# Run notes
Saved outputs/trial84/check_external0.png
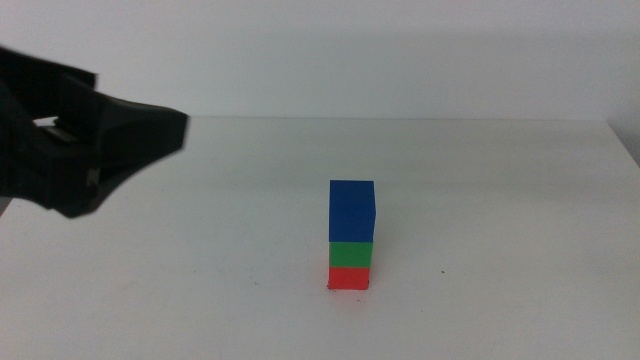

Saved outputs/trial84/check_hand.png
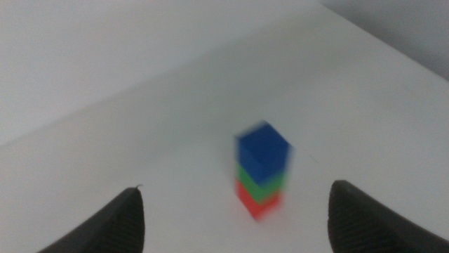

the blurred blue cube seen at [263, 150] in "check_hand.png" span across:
3 in
